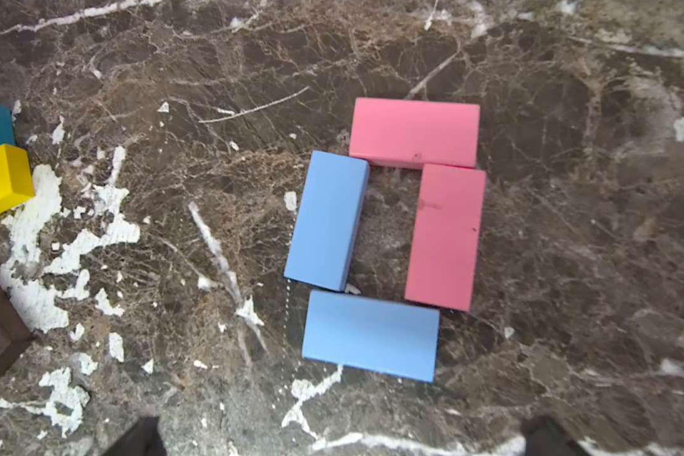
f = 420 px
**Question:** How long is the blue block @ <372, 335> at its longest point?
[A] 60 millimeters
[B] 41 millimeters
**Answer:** A

